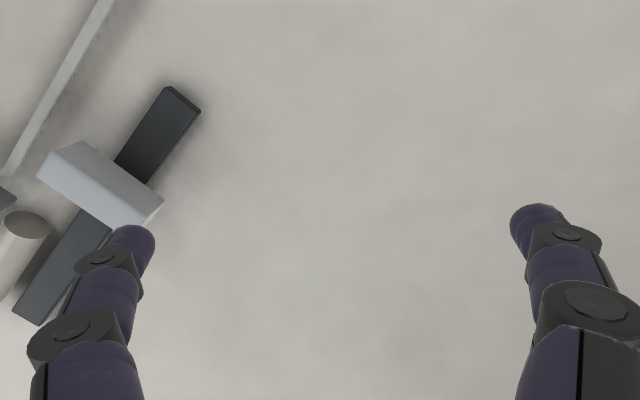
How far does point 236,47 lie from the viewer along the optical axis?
23.1cm

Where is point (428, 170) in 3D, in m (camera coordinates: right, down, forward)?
(0.078, -0.021, 0.259)

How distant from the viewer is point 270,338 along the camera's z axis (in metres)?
0.320

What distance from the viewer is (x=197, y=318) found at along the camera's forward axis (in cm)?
31.3

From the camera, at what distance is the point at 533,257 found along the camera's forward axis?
10.6 centimetres

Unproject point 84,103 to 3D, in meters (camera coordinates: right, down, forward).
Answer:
(-0.161, -0.066, 0.246)

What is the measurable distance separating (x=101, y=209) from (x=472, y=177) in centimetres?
24.7

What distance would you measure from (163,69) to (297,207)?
0.130m

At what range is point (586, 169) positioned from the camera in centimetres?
25.7

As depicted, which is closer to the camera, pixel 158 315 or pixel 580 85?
pixel 580 85

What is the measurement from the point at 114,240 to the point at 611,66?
29.6cm

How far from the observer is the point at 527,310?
303mm

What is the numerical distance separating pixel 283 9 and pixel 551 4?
16.3 centimetres

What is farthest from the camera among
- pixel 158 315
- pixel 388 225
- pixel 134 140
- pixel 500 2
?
pixel 158 315

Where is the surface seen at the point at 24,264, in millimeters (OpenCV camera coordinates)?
(-226, 49, 276)

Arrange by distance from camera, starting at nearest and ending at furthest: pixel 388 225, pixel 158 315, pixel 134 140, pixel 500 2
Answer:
1. pixel 500 2
2. pixel 134 140
3. pixel 388 225
4. pixel 158 315

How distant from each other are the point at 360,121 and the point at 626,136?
18.3cm

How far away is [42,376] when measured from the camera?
7.2 centimetres

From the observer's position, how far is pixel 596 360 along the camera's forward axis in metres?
0.065

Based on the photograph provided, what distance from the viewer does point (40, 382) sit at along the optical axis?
2.77 inches

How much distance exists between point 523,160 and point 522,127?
24 millimetres

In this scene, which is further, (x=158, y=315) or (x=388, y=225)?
(x=158, y=315)
